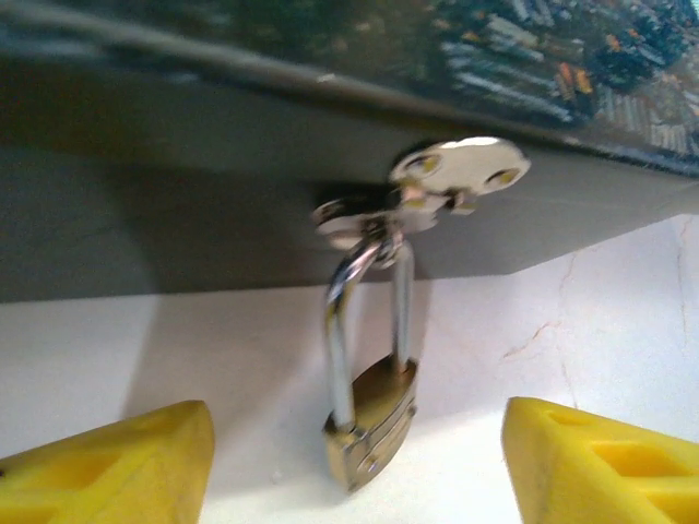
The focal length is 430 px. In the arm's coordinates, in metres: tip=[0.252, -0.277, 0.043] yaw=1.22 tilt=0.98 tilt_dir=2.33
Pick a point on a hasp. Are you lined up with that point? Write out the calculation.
Hasp: pixel (437, 186)
Spot straight below the gripper: (345, 421)
Gap right in the image ≈ -0.016 m (measured in the arm's xy plane; from this camera angle, the point appears right of the landing spot)
Gap up in the image ≈ 0.030 m
Image right, in the arm's axes = (cos(yaw), sin(yaw)) = (cos(1.22), sin(1.22)) = (0.344, 0.939)
Image up, in the arm's axes = (-sin(yaw), cos(yaw)) = (-0.939, 0.344)
Move = gap right * image right + gap up * image up = -0.016 * (0.344, 0.939) + 0.030 * (-0.939, 0.344) = (-0.034, -0.005) m
Goal = tip + move = (0.252, -0.277) + (-0.034, -0.005) = (0.218, -0.282) m
Distance to move = sqrt((-0.034)^2 + (-0.005)^2) = 0.034 m
Lined up (within 0.02 m)? 0.034 >= 0.02, so no
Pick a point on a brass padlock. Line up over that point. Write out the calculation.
Brass padlock: pixel (371, 420)
Spot straight below the gripper: (345, 421)
Gap right in the image ≈ 0.007 m
Gap up in the image ≈ 0.001 m
Image right, in the arm's axes = (cos(yaw), sin(yaw)) = (cos(1.22), sin(1.22)) = (0.344, 0.939)
Image up, in the arm's axes = (-sin(yaw), cos(yaw)) = (-0.939, 0.344)
Move = gap right * image right + gap up * image up = 0.007 * (0.344, 0.939) + 0.001 * (-0.939, 0.344) = (0.001, 0.007) m
Goal = tip + move = (0.252, -0.277) + (0.001, 0.007) = (0.253, -0.270) m
Distance to move = sqrt(0.001^2 + 0.007^2) = 0.007 m
Lined up already (within 0.02 m)? 0.007 < 0.02, so yes
